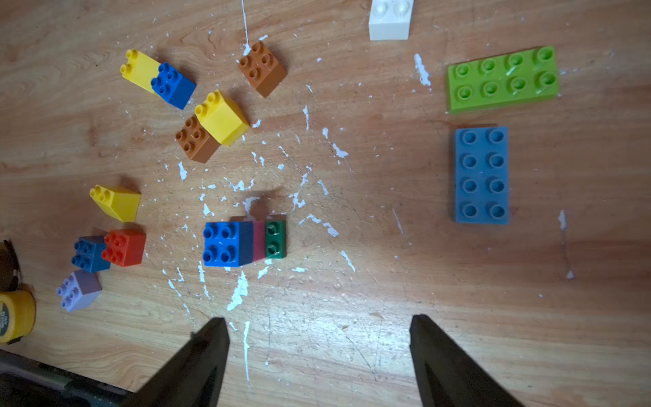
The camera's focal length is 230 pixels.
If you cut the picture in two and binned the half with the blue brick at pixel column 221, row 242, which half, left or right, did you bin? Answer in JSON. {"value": "left"}
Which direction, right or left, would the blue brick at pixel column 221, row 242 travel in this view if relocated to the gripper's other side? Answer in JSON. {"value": "right"}
